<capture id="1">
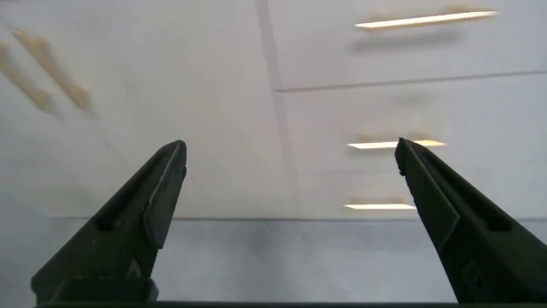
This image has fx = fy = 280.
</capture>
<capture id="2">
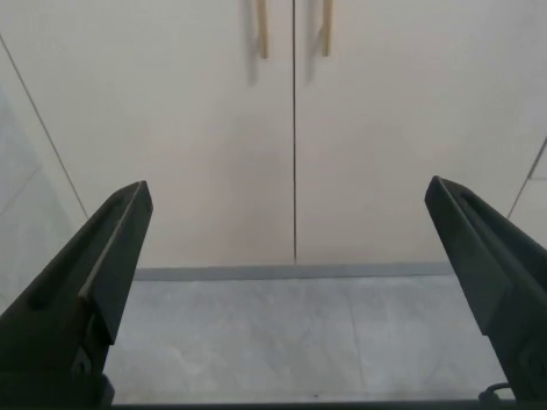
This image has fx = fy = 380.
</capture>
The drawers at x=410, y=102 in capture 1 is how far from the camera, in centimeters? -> Looks like 45.8cm.
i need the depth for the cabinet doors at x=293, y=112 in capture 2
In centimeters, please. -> 57.0cm from the camera.
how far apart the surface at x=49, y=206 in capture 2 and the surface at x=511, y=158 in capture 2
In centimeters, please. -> Roughly 79.2cm in a straight line.
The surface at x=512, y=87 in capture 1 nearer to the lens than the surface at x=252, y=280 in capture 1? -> yes
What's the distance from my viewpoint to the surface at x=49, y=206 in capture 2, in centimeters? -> Somewhere near 64.8cm.
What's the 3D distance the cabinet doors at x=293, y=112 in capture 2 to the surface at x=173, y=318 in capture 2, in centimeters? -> Just about 53.5cm.
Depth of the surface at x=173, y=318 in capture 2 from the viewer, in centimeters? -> Roughly 82.9cm.
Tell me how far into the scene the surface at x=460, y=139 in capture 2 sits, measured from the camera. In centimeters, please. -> I'd estimate 60.4cm.
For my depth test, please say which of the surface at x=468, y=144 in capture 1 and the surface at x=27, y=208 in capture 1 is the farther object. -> I'd go with the surface at x=27, y=208 in capture 1.
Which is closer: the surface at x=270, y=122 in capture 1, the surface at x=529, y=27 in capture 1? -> That would be the surface at x=529, y=27 in capture 1.
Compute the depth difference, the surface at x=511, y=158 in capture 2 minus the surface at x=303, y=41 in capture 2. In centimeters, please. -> Close to 12.6cm.
